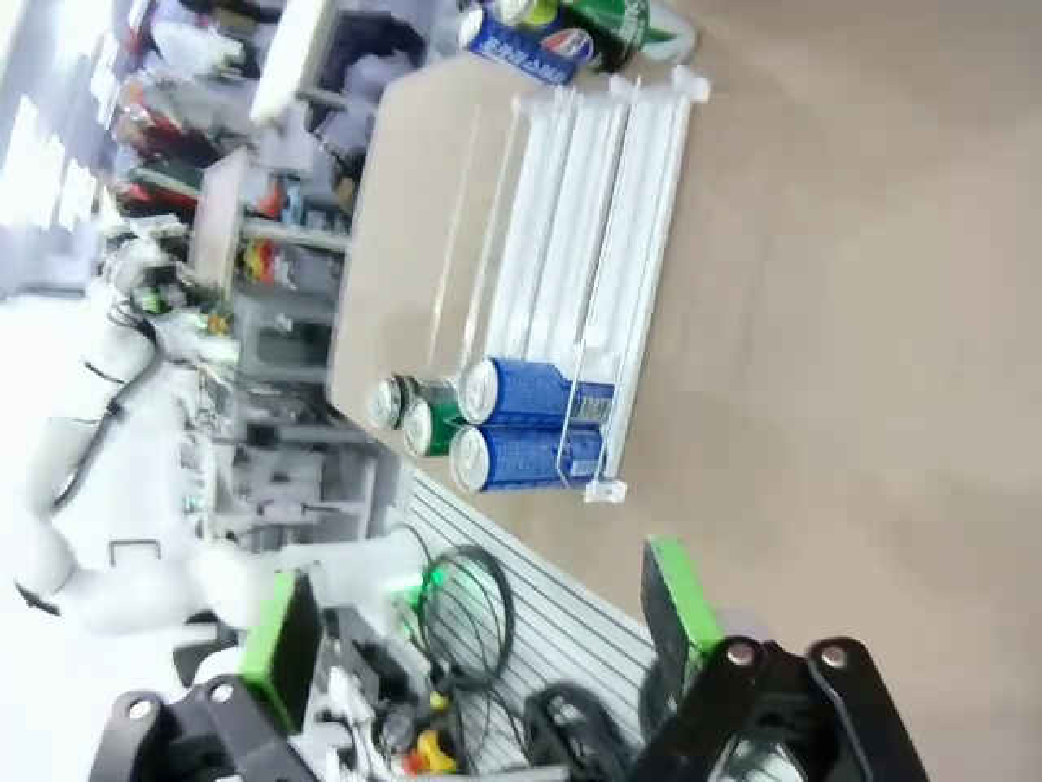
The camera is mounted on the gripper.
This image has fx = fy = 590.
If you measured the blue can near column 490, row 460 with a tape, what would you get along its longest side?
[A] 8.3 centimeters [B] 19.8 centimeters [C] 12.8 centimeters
[C] 12.8 centimeters
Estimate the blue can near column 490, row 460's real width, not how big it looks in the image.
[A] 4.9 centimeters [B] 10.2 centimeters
[A] 4.9 centimeters
